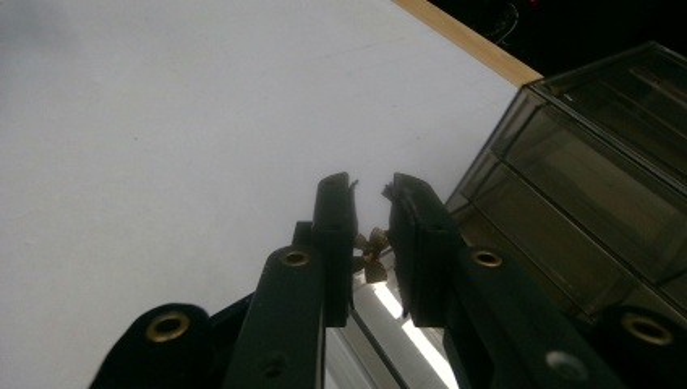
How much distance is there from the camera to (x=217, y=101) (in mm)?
249

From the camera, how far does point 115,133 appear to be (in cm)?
21.3

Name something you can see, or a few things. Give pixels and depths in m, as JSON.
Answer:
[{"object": "box", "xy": [592, 162], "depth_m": 0.126}]

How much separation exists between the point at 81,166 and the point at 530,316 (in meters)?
0.226

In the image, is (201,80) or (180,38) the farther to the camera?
(180,38)

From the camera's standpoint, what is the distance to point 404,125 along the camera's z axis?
27.2 centimetres

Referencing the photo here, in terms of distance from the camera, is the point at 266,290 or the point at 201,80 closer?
the point at 266,290

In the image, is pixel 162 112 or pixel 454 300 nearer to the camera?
pixel 454 300

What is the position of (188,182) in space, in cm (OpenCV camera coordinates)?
(-8.7, -0.7, 20.1)

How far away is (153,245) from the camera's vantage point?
0.173 metres

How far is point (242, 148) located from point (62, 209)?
100mm

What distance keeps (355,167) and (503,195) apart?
0.099m

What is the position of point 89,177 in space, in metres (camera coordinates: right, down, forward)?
(-0.137, -0.009, 0.190)

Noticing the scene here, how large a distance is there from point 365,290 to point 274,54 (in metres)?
0.218

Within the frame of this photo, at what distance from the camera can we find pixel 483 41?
44.0 centimetres

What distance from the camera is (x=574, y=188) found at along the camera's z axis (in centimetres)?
13.4

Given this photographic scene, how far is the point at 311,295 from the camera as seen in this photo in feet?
0.198

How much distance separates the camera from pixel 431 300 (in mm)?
78
